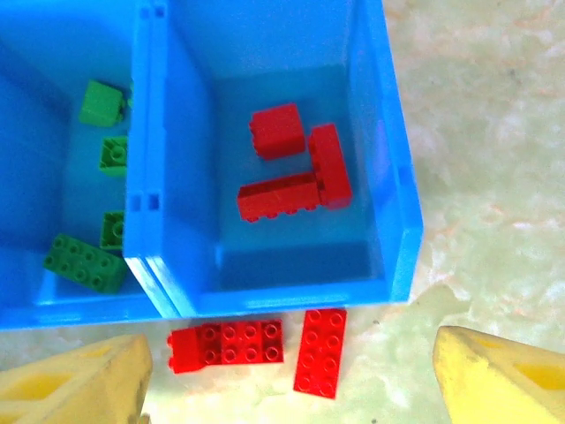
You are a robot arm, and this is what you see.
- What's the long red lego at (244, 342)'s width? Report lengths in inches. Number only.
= 1.2
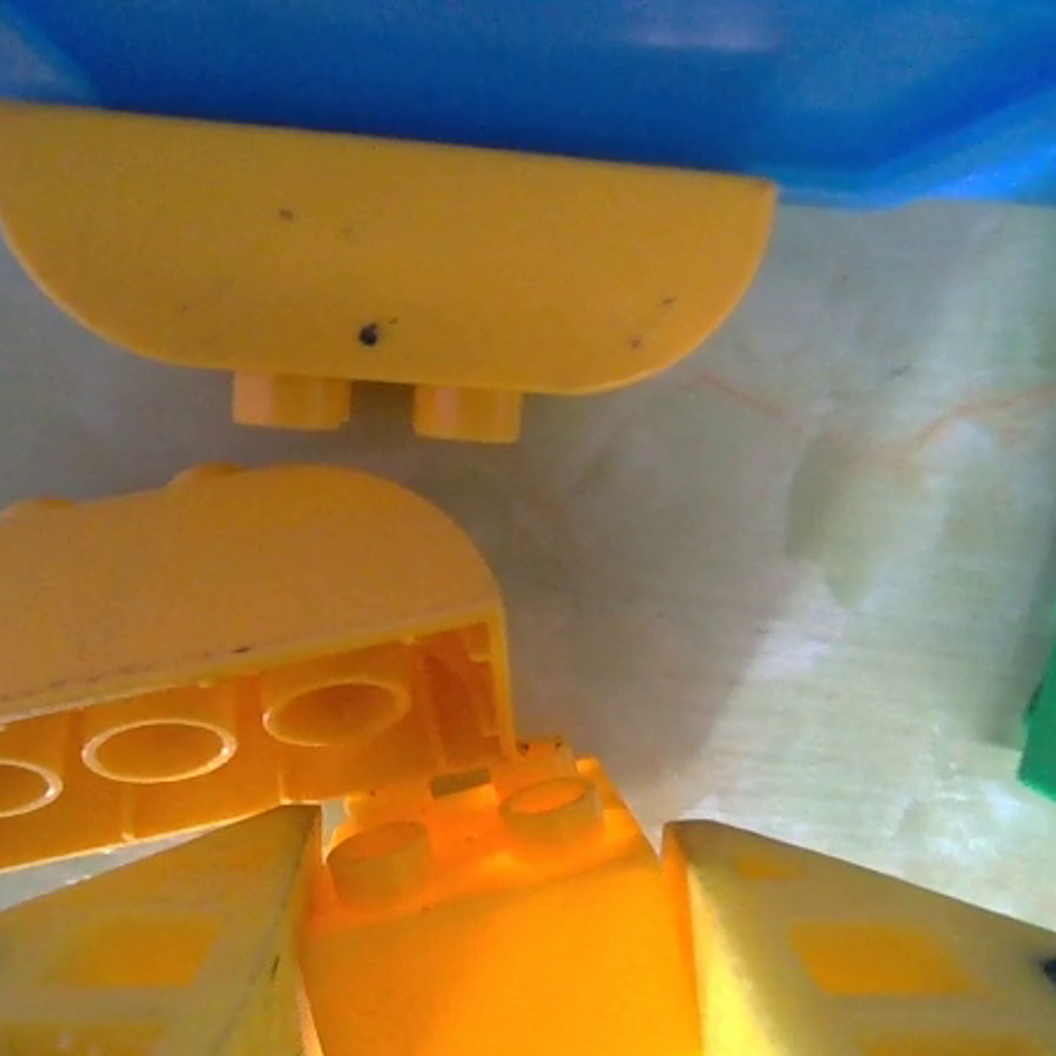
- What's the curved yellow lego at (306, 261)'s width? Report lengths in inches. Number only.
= 0.7
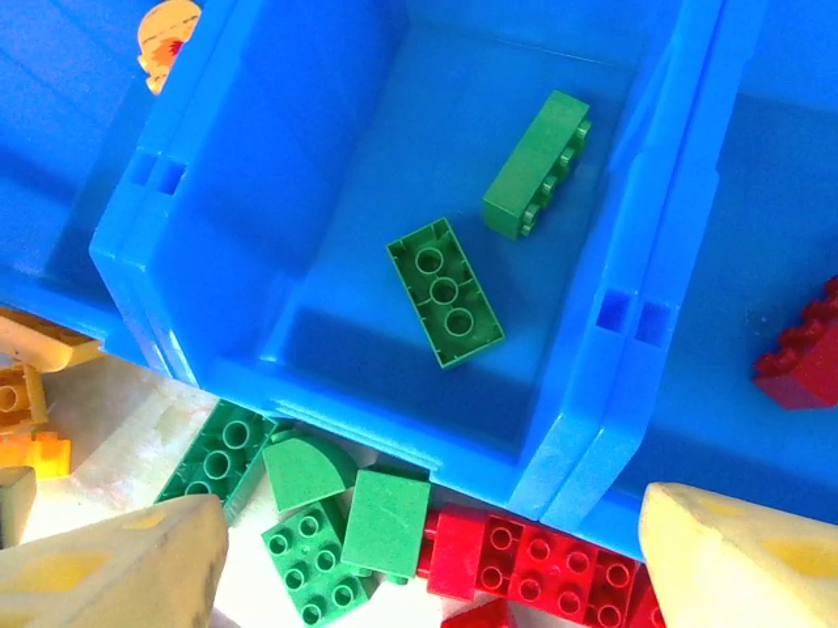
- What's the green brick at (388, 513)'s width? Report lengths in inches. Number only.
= 1.2
